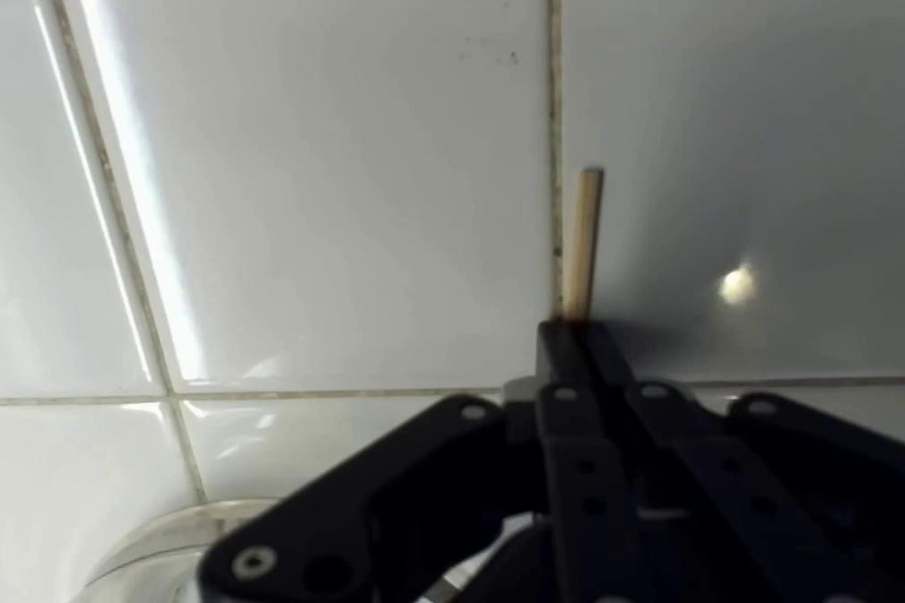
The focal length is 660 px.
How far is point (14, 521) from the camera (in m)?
0.212
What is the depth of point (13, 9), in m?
0.151
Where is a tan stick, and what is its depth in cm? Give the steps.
Pixel: (577, 299)
Edges: (575, 321), (590, 169)
Size in the image = √((590 - 575)² + (321 - 169)²) = 153 px
Physical size ≈ 3.9 cm
Distance = focal length · physical size / size in the image = 660 · 3.9 / 153 = 16.8 cm
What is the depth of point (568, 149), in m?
0.152
